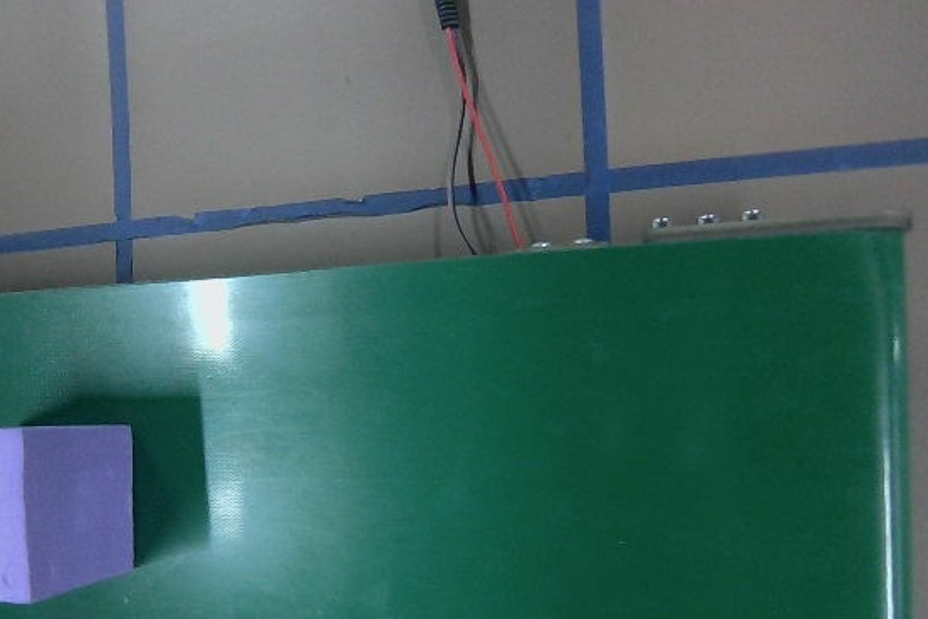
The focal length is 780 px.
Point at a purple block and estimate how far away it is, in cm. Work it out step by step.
Pixel: (14, 512)
Edges: (11, 428), (14, 604)
Apparent size = √((14 − 11)² + (604 − 428)²) = 176 px
Real size ≈ 6.3 cm
Distance from the camera = focal length × real size / apparent size = 780 × 6.3 / 176 = 27.9 cm
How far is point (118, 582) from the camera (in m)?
0.321
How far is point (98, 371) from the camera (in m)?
0.324
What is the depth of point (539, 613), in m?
0.274
